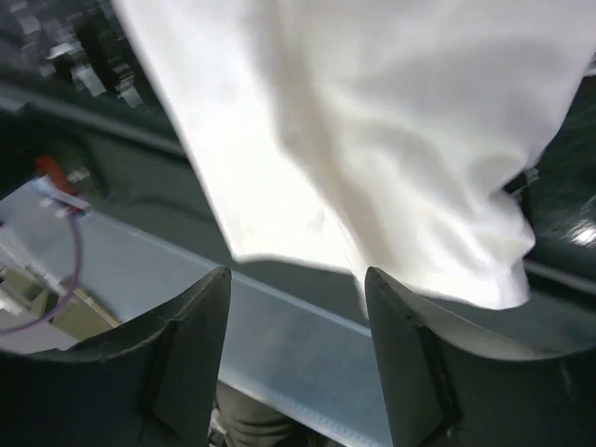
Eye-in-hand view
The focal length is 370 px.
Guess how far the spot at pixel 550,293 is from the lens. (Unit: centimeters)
It's about 20.2 cm away.
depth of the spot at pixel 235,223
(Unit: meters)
Looks like 0.286 m.
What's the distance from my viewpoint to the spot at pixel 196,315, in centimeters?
10.0 cm from the camera.
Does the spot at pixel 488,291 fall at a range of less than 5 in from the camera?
No
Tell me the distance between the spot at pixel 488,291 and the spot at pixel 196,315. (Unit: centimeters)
Around 17.1 cm.
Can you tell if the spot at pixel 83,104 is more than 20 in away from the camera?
No
